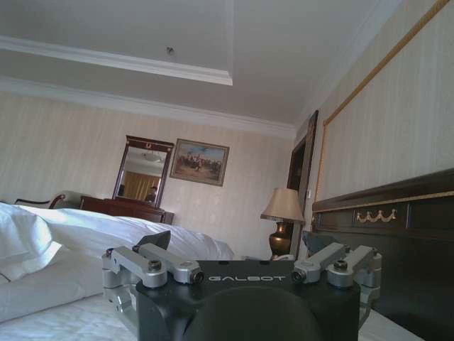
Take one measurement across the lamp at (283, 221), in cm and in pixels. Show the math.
Physical size ≈ 55.9 cm
Edge pixels: (275, 189), (290, 247)
Size in pixels = √((290 - 275)² + (247 - 189)²) = 60 px
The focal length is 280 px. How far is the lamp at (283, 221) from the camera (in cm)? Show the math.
Distance from the camera = focal length · physical size / size in pixels = 280 · 55.9 / 60 = 260.9 cm
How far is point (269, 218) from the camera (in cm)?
269.6
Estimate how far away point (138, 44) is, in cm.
302.0
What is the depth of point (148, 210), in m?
3.54
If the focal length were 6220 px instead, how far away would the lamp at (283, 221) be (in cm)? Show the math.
Distance from the camera = focal length · physical size / size in pixels = 6220 · 55.9 / 60 = 5795.0 cm
